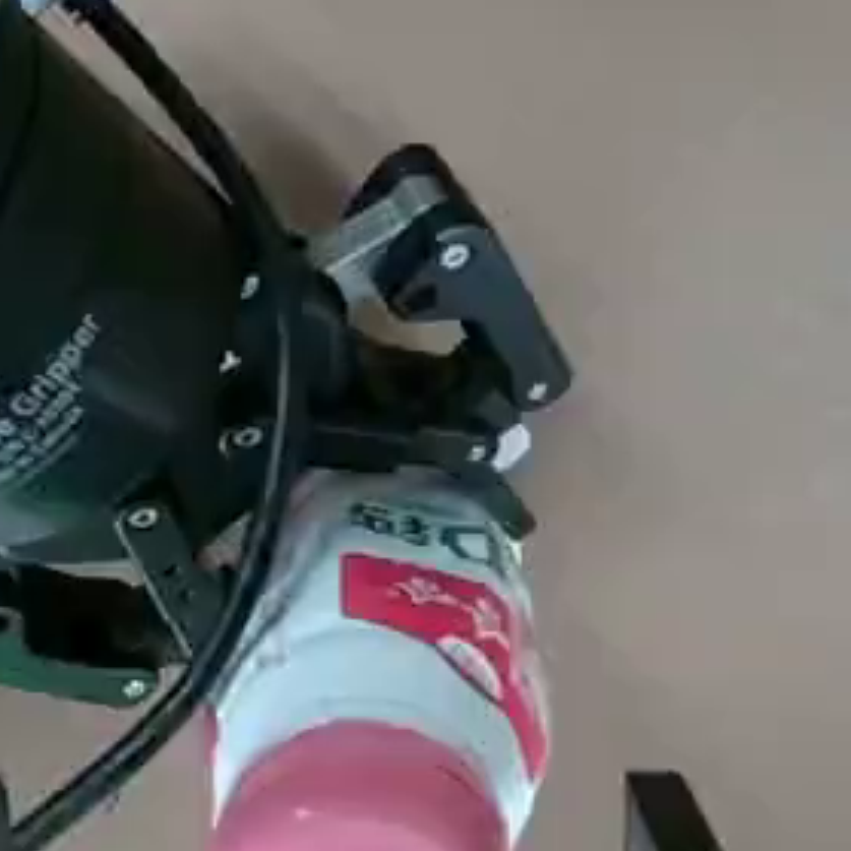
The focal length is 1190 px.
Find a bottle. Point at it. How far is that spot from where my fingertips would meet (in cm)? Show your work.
Where the fingertips would meet: pixel (326, 794), depth ≈ 15.6 cm
Bottle: pixel (382, 724), depth ≈ 16.0 cm
Ahead = object depth - fingertip depth = 16.0 - 15.6 = 0.4 cm
Right of the fingertips ≈ 0.7 cm
Down from the fingertips ≈ -0.8 cm
Straight-line distance = √(ahead² + right² + down²) = √(0.4² + 0.7² + (-0.8)²) = 1.1 cm
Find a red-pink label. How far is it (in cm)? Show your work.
Pixel: (443, 611)
Edge pixels: (365, 554), (541, 709)
Apparent size = √((541 - 365)² + (709 - 554)²) = 235 px
Real size ≈ 3.9 cm
Depth = focal length · real size / apparent size = 1190 · 3.9 / 235 = 19.7 cm
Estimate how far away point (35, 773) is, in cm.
35.2
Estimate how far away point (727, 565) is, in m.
0.337
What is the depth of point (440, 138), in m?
0.325
